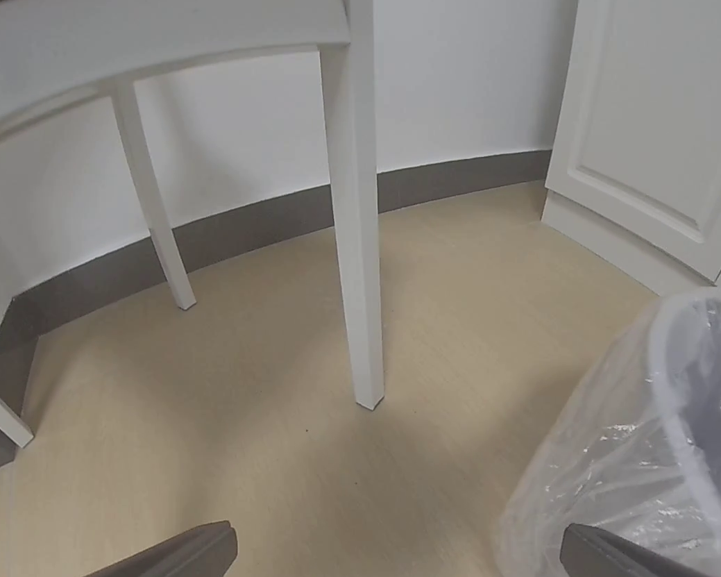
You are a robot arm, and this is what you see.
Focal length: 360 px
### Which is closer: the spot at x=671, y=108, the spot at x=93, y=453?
The spot at x=93, y=453 is in front.

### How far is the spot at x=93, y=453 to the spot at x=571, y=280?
About 786 mm, straight-line.

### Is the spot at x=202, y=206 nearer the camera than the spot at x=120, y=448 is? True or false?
False.

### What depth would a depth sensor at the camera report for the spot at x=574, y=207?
It's roughly 677 mm from the lens.

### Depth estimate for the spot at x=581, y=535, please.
About 65 mm.

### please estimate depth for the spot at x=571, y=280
The camera is 590 mm from the spot at x=571, y=280.

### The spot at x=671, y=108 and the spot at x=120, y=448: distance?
I'd say 923 mm.

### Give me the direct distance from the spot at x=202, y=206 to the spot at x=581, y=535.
Close to 695 mm.

